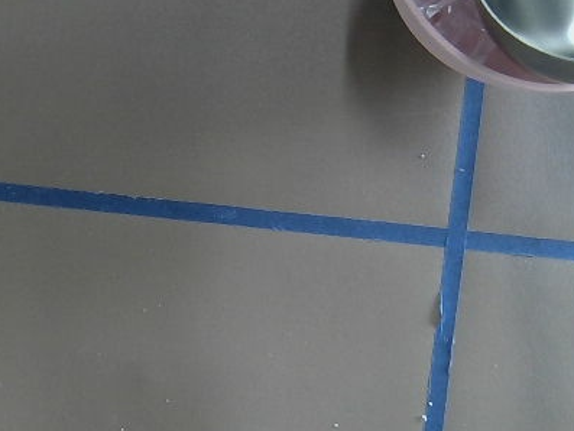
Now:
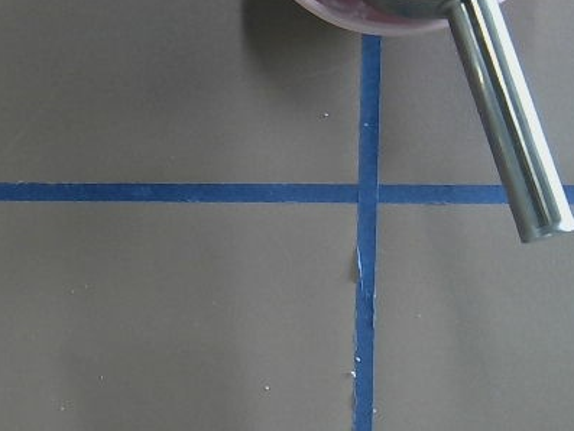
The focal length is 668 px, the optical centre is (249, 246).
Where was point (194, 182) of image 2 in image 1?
[281, 210]
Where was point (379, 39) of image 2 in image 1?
[483, 86]
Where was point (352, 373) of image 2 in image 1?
[423, 417]
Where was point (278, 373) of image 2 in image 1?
[348, 411]
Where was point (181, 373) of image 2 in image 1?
[249, 403]
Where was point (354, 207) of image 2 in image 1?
[442, 251]
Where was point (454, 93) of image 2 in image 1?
[551, 147]
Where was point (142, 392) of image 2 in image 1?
[207, 419]
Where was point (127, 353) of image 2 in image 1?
[196, 378]
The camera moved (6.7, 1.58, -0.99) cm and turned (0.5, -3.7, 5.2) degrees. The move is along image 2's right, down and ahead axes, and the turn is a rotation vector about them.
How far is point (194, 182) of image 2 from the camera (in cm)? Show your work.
Same point in image 1: (281, 210)
Lens distortion: small
Without the rotation = (281, 210) rotated by (-0.5, 3.7, -5.2) degrees = (321, 211)
Shift in x = 321 − 194 = 127 px
Pixels from centre = 321 − 249 = 72 px
Depth = (focal length × move right − pixels from centre × move ahead) ÷ shift = (668 × 6.7 − 72 × (-0.99)) ÷ 127 = (4475.6 − (-71.28)) ÷ 127 = 4546.88 ÷ 127 = 35.8 cm
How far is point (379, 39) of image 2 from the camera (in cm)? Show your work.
Same point in image 1: (483, 86)
Lens distortion: small
Without the rotation = (483, 86) rotated by (-0.5, 3.7, -5.2) degrees = (516, 65)
Shift in x = 516 − 379 = 137 px
Pixels from centre = 516 − 249 = 267 px
Depth = (focal length × move right − pixels from centre × move ahead) ÷ shift = (668 × 6.7 − 267 × (-0.99)) ÷ 137 = (4475.6 − (-264.33)) ÷ 137 = 4739.93 ÷ 137 = 34.6 cm
